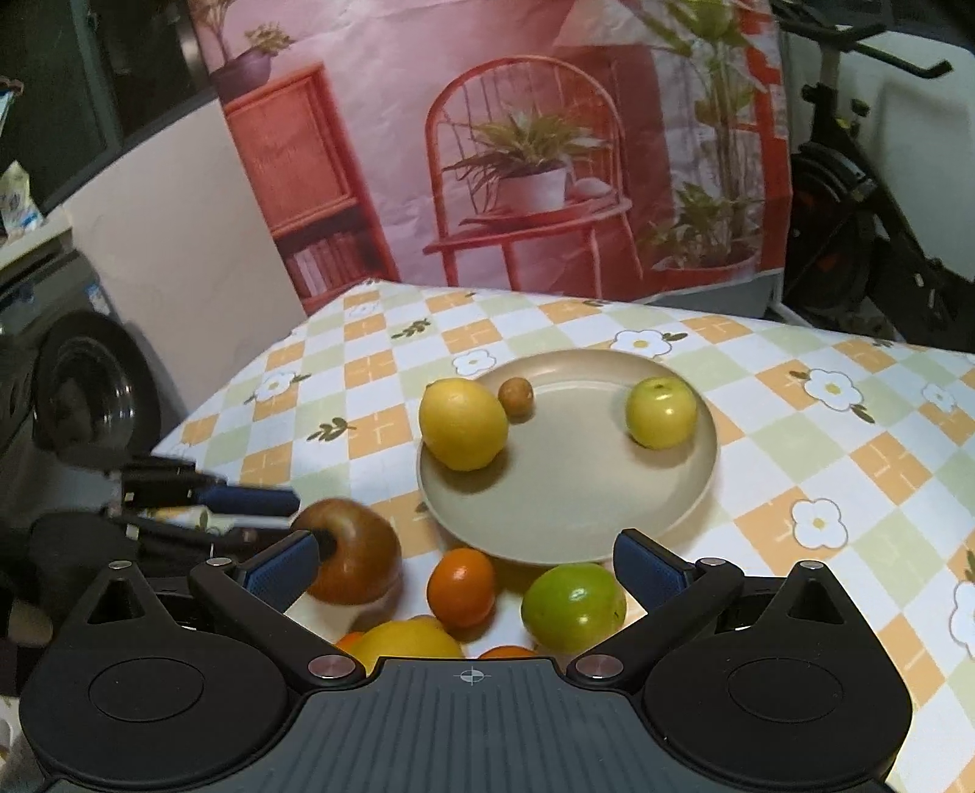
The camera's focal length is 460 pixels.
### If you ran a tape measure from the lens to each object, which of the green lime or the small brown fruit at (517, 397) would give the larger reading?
the small brown fruit

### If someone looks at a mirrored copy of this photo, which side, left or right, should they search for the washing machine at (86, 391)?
right

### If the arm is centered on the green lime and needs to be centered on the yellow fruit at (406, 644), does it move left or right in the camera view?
left

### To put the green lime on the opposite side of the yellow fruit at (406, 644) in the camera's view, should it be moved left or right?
left

